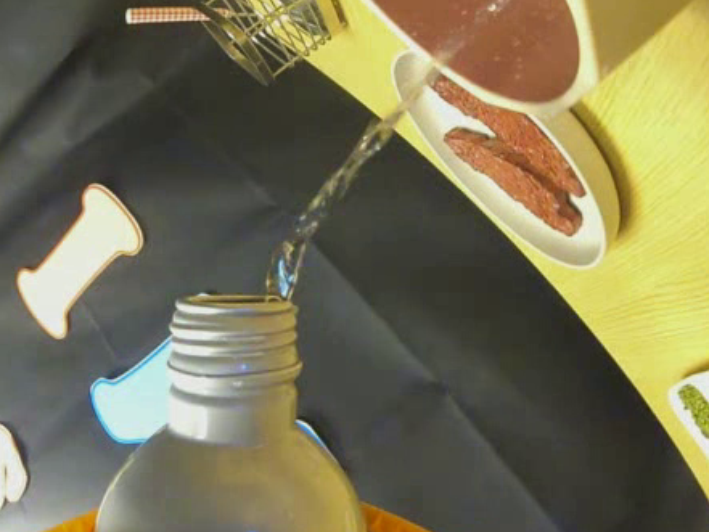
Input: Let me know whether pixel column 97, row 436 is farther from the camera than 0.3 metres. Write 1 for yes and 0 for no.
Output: 1
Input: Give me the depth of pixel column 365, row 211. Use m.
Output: It's roughly 0.624 metres from the lens.
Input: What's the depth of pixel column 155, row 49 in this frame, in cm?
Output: About 78.7 centimetres.
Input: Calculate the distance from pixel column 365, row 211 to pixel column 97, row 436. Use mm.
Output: Straight line: 527 millimetres.
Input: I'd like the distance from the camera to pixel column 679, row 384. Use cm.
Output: 31.7 centimetres.
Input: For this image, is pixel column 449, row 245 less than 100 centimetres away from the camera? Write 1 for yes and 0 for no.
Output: 1
